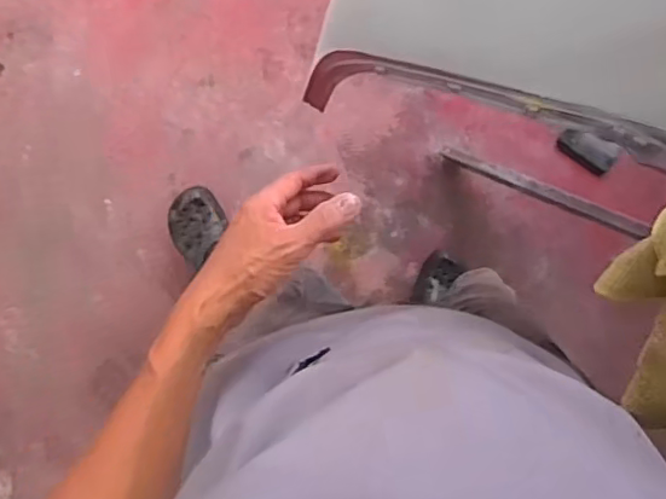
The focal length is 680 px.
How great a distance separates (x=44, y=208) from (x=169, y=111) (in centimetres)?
32.5

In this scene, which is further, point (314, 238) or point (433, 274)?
point (433, 274)

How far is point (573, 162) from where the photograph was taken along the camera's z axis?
1402 millimetres

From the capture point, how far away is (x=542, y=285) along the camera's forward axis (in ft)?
4.78

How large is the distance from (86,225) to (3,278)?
0.20 m

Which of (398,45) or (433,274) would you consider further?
(433,274)

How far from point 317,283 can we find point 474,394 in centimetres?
65.7

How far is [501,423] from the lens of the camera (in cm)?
37.0

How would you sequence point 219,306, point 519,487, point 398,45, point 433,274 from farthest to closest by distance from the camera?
point 433,274
point 398,45
point 219,306
point 519,487

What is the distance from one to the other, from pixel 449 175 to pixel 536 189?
234 mm

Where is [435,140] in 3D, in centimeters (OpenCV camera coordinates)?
(22.9, -24.2, 144.9)

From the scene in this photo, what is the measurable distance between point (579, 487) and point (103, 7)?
55.75 inches

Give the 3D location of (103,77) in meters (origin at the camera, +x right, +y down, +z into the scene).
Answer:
(-0.481, -0.372, 1.468)

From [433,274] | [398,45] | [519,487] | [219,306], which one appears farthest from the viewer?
[433,274]

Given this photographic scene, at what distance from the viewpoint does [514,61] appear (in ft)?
1.74

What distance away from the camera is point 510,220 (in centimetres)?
144.6

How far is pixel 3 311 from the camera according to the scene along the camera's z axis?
1.51m

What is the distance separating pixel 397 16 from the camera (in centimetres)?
56.6

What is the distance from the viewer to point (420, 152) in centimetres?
145.5

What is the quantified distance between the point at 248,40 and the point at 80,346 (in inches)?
28.59

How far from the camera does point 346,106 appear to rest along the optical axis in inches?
56.31

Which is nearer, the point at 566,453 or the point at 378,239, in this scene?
the point at 566,453

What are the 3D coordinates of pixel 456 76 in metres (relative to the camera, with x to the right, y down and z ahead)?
(0.107, -0.149, 0.558)
